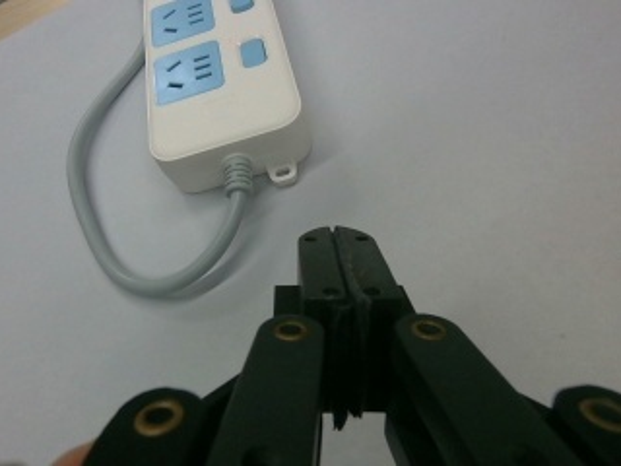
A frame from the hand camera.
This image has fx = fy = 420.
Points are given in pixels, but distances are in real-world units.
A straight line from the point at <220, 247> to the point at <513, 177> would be 13cm long.
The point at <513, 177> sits 18cm from the camera.
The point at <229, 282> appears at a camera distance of 18cm.
